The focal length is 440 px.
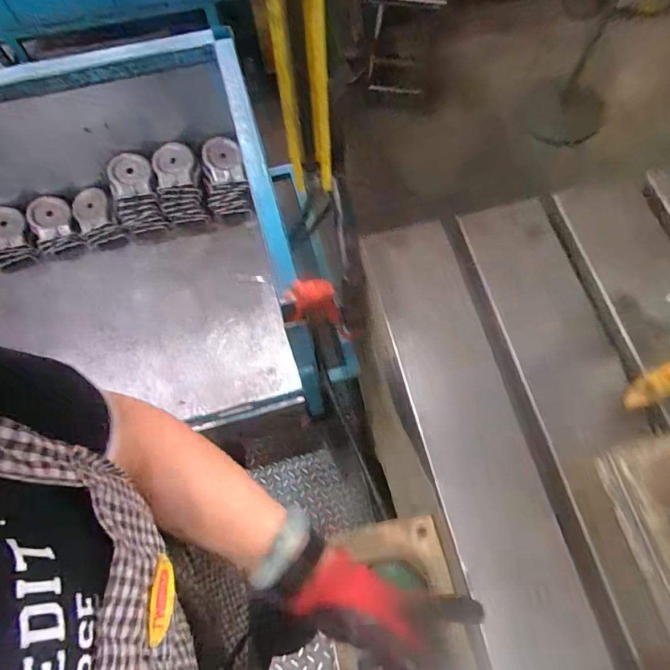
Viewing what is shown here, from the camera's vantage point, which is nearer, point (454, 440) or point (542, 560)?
point (542, 560)

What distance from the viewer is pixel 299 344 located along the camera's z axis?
0.78 meters

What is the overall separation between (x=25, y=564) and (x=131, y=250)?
100.2cm

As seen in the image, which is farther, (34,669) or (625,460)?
(625,460)

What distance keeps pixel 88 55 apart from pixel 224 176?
35.0cm

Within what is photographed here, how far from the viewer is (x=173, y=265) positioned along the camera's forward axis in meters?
1.09

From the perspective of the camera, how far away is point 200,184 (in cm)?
100.4

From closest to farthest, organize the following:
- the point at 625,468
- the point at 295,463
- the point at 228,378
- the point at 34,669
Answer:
the point at 34,669, the point at 625,468, the point at 228,378, the point at 295,463

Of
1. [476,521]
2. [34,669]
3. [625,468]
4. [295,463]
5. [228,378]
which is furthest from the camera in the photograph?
[295,463]

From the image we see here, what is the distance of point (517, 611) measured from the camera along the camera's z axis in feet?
1.60

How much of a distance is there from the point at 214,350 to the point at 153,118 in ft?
1.65

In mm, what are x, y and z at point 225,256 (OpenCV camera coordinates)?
(-271, -193, 1082)

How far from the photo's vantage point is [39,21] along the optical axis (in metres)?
1.30

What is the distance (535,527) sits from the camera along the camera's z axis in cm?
51.6

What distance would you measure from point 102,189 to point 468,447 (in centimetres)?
99.4

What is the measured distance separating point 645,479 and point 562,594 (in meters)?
0.15

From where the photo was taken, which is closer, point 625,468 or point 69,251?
point 625,468

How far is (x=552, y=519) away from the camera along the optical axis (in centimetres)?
51.1

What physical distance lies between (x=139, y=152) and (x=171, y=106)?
153mm

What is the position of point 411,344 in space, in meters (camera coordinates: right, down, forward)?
(0.103, 0.013, 0.589)

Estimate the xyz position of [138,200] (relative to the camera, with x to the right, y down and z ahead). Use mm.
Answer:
(-446, -305, 993)

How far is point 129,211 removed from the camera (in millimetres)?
1018

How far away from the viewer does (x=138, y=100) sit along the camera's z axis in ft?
2.80
